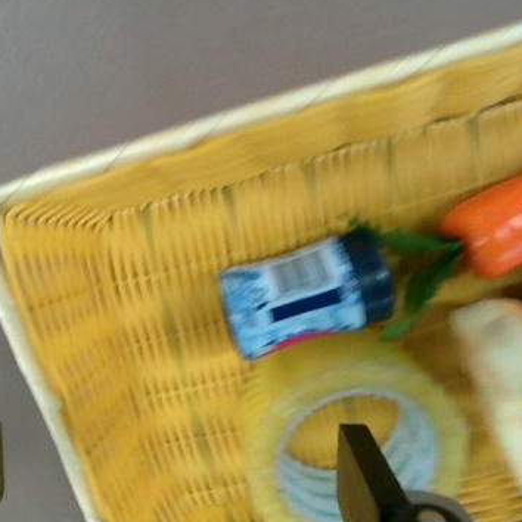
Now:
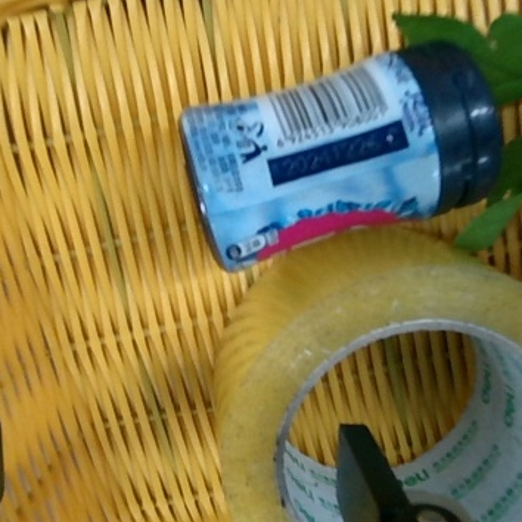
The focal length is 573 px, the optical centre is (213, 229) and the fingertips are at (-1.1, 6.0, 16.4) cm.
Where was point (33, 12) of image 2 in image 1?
[127, 207]
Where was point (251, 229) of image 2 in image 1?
[261, 344]
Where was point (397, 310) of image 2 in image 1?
[343, 384]
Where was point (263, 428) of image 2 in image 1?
[269, 449]
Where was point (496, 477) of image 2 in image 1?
[407, 471]
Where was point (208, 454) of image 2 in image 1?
[233, 460]
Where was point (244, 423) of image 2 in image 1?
[258, 447]
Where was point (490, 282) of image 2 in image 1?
[394, 367]
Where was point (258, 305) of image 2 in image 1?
[264, 379]
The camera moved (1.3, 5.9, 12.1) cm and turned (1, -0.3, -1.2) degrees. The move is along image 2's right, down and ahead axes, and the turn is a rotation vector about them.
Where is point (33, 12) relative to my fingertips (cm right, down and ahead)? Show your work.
In image 1: (127, 207)
Lens distortion: small
With the camera's turn undone = (127, 207) rotated by (-1, 0.3, 1.2) degrees = (130, 215)
Parallax in y = 215 - 12 = 203 px
Pixels from centre = 215 - 229 = -14 px
Depth = (focal length × move down - pixels from centre × move ahead) / parallax = (573 × 5.9 - (-14) × 12.1) / 203 = (3380.7 - (-169.4)) / 203 = 3550.1 / 203 = 17.5 cm
Right of the camera = (x - centre x) × depth / focal length = (33 - 213) × 17.5 / 573 = -5.5 cm
Down from the camera = (y - centre y) × depth / focal length = (12 - 229) × 17.5 / 573 = -6.6 cm
Offset = (right, down, depth) - fingertips = (-5.5, -6.6, 17.5) - (-1.1, 6.0, 16.4) = (-4.4, -12.6, 1.1) cm
Between the fingers? no
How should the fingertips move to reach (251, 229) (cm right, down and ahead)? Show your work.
In image 1: (261, 344)
Lens distortion: small
With the camera's turn undone = (261, 344) rotated by (-1, 0.3, 1.2) degrees = (262, 356)
Parallax in y = 356 - 229 = 127 px
Pixels from centre = 356 - 229 = 127 px
Depth = (focal length × move down - pixels from centre × move ahead) / parallax = (573 × 5.9 - 127 × 12.1) / 127 = (3380.7 - 1536.7) / 127 = 1844 / 127 = 14.5 cm
Right of the camera = (x - centre x) × depth / focal length = (251 - 213) × 14.5 / 573 = 1.0 cm
Down from the camera = (y - centre y) × depth / focal length = (229 - 229) × 14.5 / 573 = 0.0 cm
Offset = (right, down, depth) - fingertips = (1.0, 0.0, 14.5) - (-1.1, 6.0, 16.4) = (2.1, -6.0, -1.9) cm
Between the fingers? no
